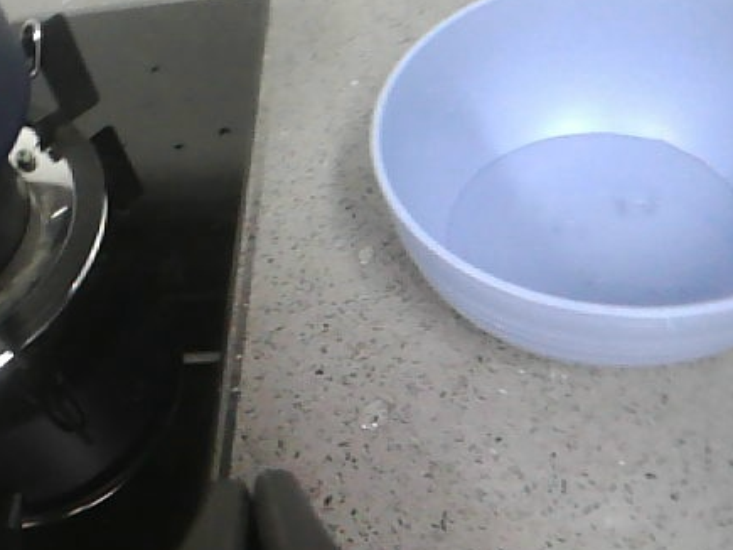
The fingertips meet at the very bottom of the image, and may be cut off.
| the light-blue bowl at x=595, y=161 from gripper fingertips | 10.2 inches. |
